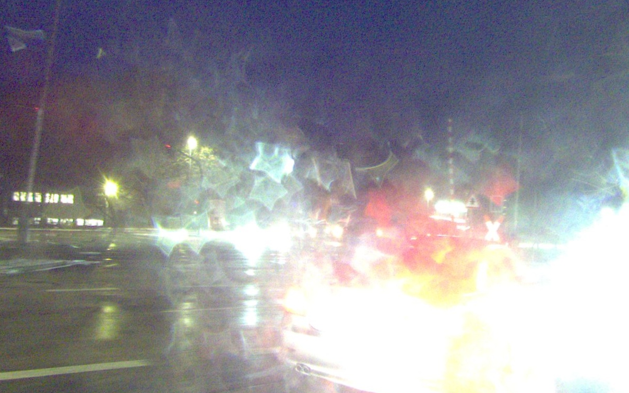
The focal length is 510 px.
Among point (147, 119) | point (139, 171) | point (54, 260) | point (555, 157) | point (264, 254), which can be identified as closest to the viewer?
point (54, 260)

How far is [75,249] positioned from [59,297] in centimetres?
1221

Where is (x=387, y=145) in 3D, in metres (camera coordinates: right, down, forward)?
(9.35, -6.24, 68.21)

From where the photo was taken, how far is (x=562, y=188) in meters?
54.2

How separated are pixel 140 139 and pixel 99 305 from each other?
148ft

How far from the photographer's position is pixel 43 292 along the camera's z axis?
996 centimetres

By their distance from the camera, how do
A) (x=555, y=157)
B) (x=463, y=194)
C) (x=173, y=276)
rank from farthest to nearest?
(x=555, y=157), (x=463, y=194), (x=173, y=276)

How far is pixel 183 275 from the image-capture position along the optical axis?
1395 centimetres

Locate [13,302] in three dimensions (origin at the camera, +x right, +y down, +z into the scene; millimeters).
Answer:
(-5282, 1779, 8521)

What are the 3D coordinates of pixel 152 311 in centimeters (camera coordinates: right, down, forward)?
(-276, 189, 848)

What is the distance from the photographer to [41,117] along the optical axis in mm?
24078

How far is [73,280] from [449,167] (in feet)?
49.6

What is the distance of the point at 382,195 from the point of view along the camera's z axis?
70.3 m

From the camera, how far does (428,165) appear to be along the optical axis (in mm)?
21672

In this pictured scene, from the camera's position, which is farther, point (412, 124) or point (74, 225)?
point (74, 225)

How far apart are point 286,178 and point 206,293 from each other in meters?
52.6

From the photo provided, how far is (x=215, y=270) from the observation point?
15830 mm

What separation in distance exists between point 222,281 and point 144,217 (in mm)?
41686

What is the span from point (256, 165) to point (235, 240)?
614 inches

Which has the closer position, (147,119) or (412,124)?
(412,124)

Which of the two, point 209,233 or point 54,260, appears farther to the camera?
point 209,233

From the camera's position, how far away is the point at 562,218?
5470 cm

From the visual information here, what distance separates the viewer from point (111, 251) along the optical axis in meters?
20.3
